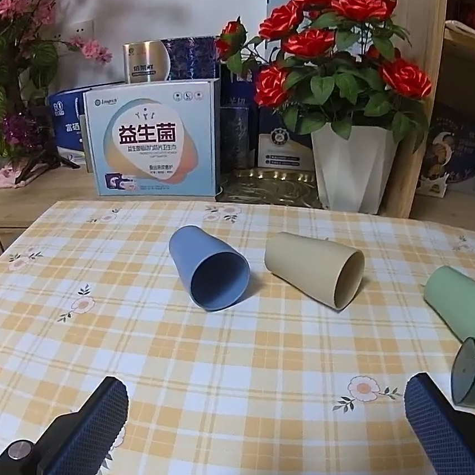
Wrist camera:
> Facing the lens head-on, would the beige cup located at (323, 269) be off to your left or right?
left
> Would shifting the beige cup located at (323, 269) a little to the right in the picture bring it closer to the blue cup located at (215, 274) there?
no
